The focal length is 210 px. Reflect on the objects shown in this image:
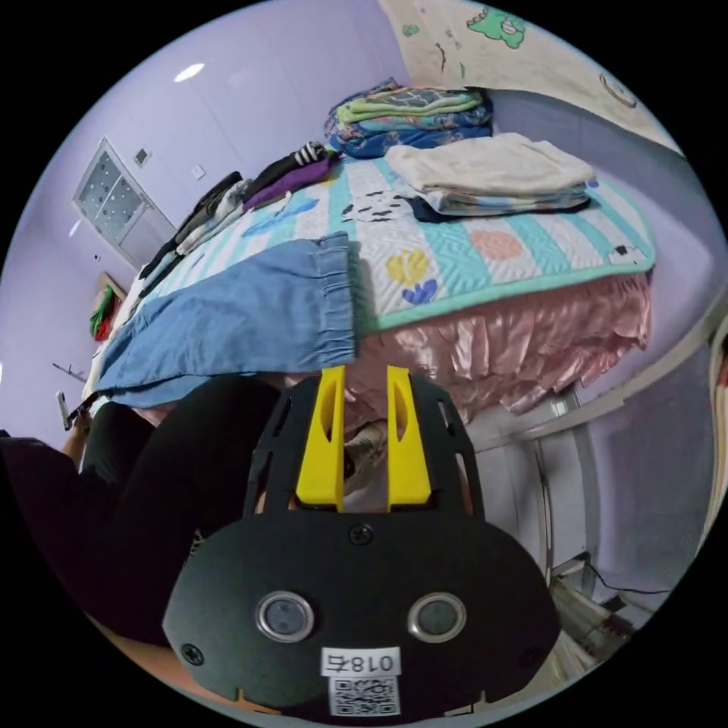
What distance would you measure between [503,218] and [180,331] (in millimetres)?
574

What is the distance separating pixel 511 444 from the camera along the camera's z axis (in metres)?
0.525

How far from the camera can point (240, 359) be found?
0.862 ft

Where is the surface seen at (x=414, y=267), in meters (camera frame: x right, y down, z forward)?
(0.053, -0.119, 0.226)

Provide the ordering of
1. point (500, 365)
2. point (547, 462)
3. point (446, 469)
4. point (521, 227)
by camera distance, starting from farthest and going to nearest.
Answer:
point (547, 462) > point (500, 365) > point (521, 227) > point (446, 469)

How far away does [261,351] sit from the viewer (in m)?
0.258

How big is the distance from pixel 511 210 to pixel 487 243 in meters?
0.096

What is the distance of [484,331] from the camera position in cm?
24.6

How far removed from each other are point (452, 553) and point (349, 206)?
0.490m

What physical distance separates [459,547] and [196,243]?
3.276 ft

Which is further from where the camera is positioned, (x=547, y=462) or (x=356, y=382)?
(x=547, y=462)

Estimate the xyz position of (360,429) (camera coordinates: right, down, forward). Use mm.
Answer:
(-22, 172, 621)

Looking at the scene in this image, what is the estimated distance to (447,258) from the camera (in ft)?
0.713

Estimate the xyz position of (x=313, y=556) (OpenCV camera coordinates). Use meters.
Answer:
(-0.013, 0.045, 0.040)

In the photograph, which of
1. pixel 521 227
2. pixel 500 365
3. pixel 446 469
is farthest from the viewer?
pixel 500 365

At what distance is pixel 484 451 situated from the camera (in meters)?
0.546

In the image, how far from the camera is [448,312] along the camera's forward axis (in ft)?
0.725

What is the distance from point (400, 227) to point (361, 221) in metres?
0.086

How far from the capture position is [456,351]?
10.81 inches

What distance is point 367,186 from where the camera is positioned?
14.98 inches

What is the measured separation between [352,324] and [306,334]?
5.6cm

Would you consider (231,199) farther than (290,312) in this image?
Yes

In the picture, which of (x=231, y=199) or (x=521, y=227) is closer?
(x=521, y=227)
